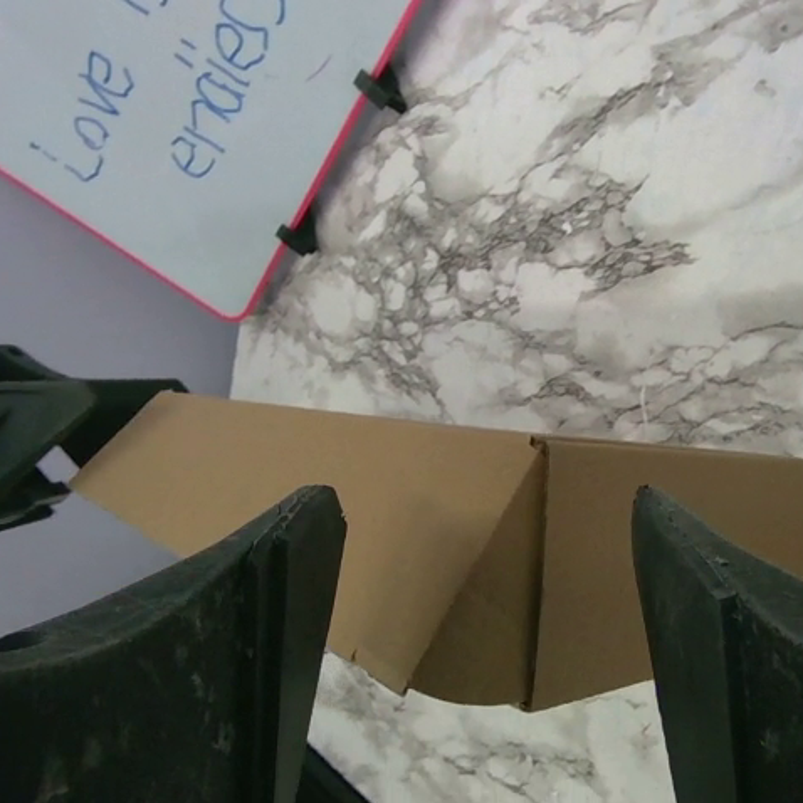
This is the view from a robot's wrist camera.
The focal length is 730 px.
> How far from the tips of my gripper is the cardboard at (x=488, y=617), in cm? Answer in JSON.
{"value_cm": 2.6}
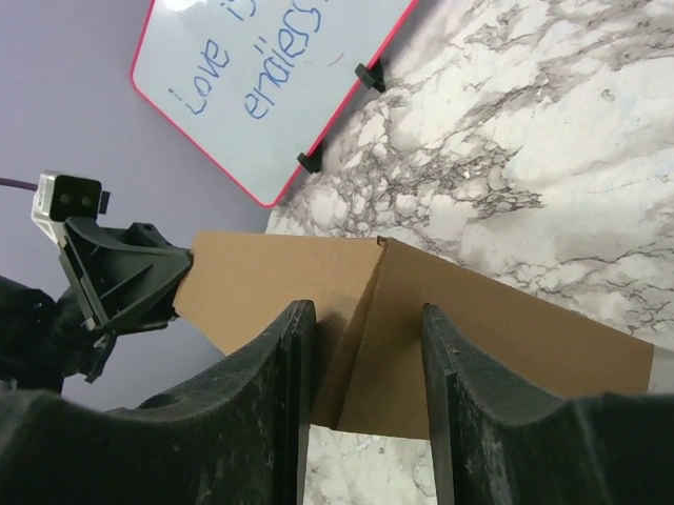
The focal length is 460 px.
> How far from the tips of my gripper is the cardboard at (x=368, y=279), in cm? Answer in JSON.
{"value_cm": 1.6}
